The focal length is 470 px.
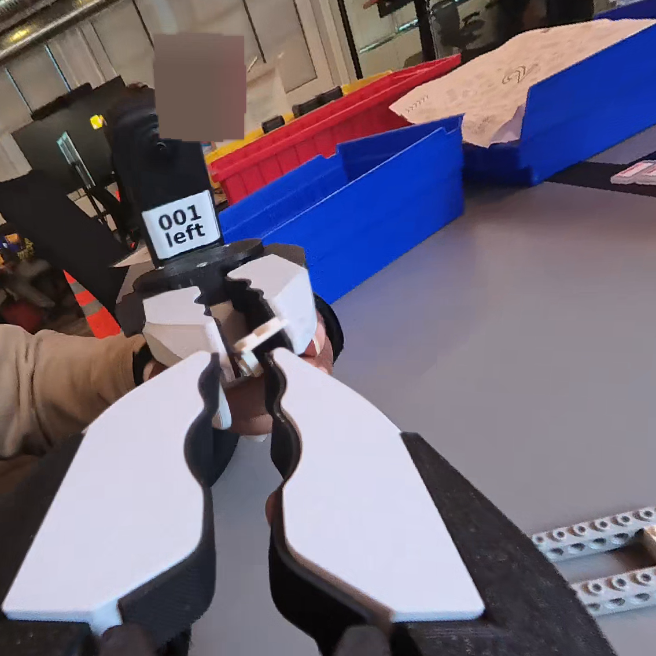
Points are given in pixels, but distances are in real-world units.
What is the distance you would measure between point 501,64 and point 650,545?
690 millimetres

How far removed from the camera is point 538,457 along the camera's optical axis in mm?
258

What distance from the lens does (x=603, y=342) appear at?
32.6 cm

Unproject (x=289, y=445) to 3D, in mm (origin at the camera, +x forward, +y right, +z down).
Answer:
(93, -9, 25)

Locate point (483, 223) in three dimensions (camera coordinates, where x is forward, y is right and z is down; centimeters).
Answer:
(55.2, 15.4, -10.3)

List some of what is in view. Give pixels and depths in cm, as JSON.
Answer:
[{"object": "red bin", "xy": [320, 131], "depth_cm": 78.9}, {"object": "brick", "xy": [260, 336], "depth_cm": 14.8}]

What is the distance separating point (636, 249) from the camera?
0.408m

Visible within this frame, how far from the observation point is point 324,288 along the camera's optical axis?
0.494 meters

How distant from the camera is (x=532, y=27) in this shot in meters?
3.387

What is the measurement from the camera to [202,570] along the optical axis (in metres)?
0.064

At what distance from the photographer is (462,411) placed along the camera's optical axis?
0.305 meters

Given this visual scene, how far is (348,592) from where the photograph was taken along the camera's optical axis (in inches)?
2.49

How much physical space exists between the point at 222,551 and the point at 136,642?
0.749ft
